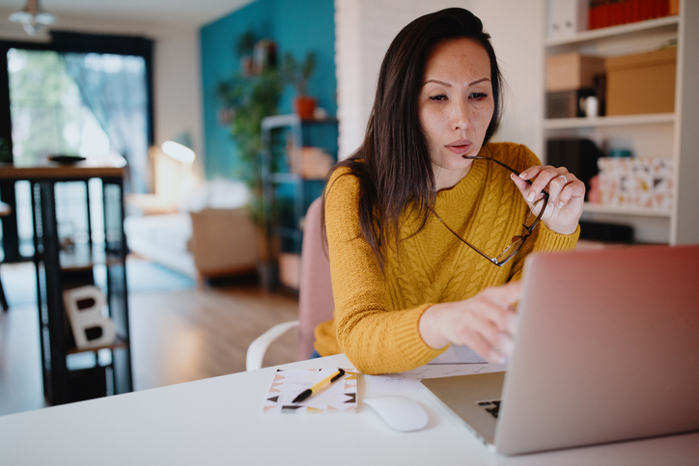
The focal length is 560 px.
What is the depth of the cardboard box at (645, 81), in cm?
242.6
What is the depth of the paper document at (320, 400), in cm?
82.1
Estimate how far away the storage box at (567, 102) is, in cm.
270.3
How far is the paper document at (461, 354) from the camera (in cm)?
99.0
